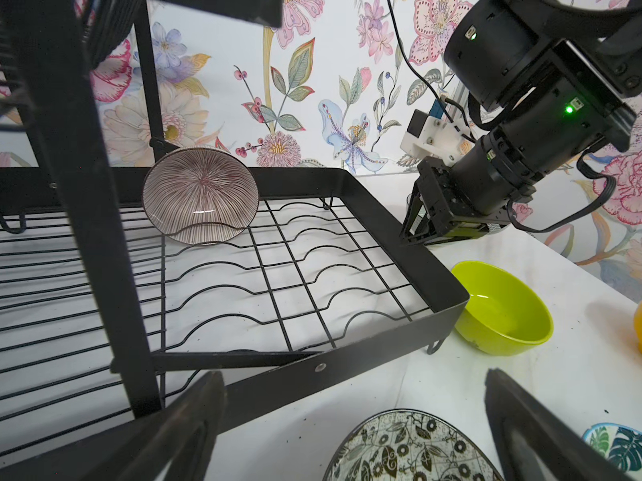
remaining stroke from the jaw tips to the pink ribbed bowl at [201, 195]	271 millimeters
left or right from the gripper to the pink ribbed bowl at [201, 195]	Left
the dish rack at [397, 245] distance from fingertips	266 millimeters
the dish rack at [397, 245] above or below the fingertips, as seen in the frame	Above
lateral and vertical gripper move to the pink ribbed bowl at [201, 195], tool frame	Left 193 millimeters, then down 26 millimeters
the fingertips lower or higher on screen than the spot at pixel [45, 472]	Higher
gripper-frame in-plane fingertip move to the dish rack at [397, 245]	Right 59 millimeters, then down 82 millimeters
